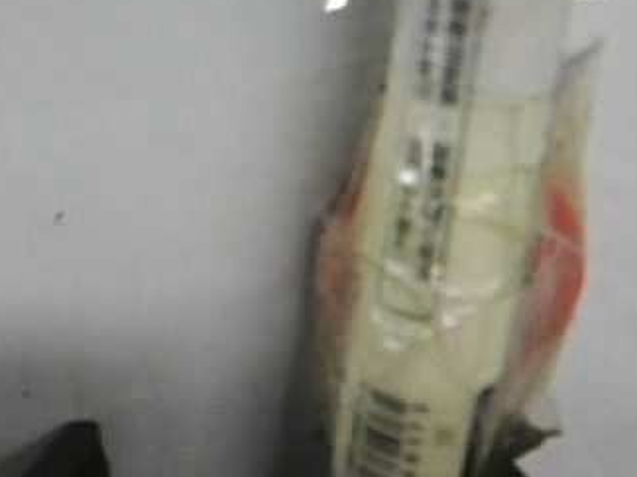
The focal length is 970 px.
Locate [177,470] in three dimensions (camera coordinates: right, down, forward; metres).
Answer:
(-0.017, 0.028, 0.119)

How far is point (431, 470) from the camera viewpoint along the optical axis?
0.087m

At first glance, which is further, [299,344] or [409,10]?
[299,344]

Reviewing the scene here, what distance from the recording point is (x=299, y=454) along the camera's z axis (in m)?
0.119

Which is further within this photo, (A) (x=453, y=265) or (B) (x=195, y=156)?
(B) (x=195, y=156)

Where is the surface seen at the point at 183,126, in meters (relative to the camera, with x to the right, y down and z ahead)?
(-0.015, -0.012, 0.104)

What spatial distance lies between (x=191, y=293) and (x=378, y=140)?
0.038 m

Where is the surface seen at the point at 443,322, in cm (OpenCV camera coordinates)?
(1.0, 0.7, 8.1)

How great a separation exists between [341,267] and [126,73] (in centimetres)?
3.3

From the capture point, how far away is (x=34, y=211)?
0.105 meters

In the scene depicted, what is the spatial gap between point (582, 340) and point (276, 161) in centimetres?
4.3

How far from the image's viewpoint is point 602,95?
107 millimetres

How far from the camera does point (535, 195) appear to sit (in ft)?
0.266

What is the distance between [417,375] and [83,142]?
4.5cm

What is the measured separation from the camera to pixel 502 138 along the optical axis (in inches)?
3.05

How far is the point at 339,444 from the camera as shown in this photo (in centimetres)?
9.1

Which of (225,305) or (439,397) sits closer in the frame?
(439,397)

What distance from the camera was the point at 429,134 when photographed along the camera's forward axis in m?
0.078

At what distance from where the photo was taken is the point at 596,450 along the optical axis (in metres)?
0.124

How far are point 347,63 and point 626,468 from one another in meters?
0.064

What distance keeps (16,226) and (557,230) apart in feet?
0.191
